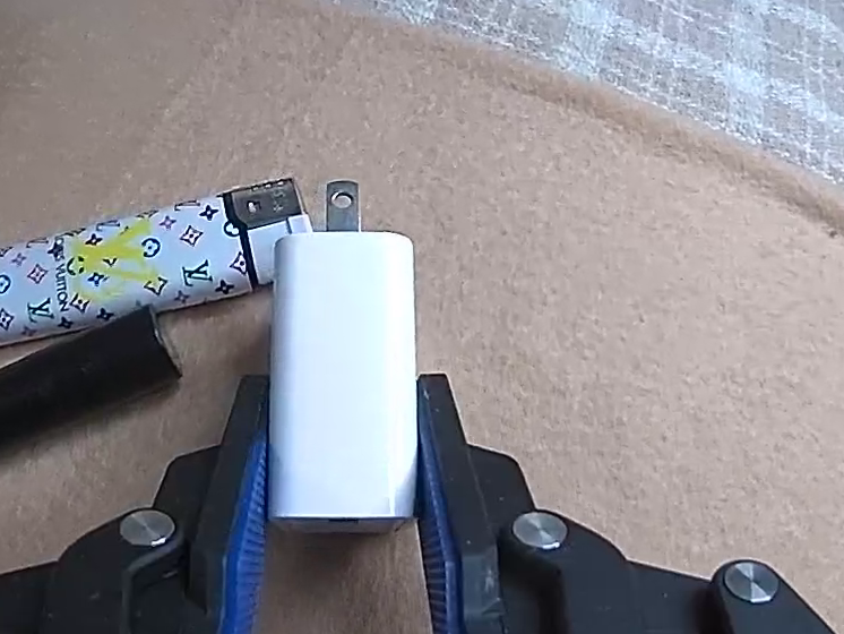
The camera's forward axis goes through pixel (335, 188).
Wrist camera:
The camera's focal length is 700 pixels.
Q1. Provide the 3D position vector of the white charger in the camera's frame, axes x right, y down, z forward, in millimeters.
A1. (0, 19, 107)

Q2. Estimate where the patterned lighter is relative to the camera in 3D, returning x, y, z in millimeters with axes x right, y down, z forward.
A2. (-29, 7, 143)

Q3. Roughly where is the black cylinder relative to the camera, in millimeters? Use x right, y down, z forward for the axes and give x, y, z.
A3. (-44, 28, 128)

